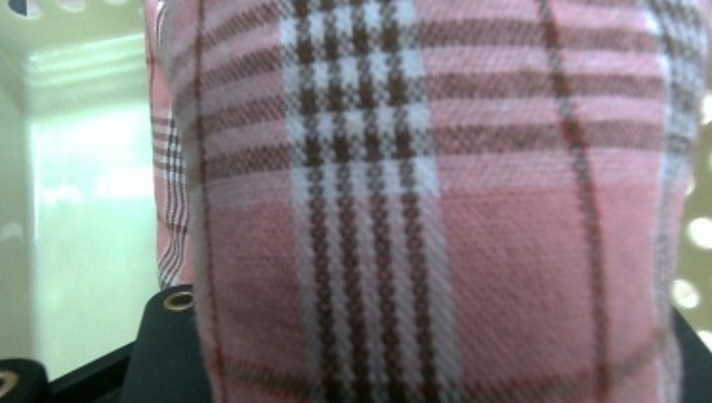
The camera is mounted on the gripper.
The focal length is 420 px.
How far does pixel (8, 232) sit from pixel (27, 136)?
[1] 1.5 inches [2] 2.1 inches
Answer:
1
What's the camera's distance to pixel (27, 136)?
[1] 11.3 inches [2] 5.5 inches
Answer:
2
How far off is pixel (37, 79) from whoever took this picture?
[1] 12.4 inches [2] 5.8 inches
Answer:
2
For this image, determine the depth of pixel (23, 277).
[1] 4.9 inches [2] 9.9 inches
Answer:
1
How far is pixel (23, 277) located from pixel (37, 79)?
[1] 4.7 inches [2] 1.8 inches [3] 2.9 inches [4] 1.2 inches
Answer:
3
What's the spatial distance between pixel (29, 176) and pixel (12, 100)?
[1] 0.1 inches [2] 0.5 inches [3] 1.1 inches [4] 0.3 inches
Answer:
3
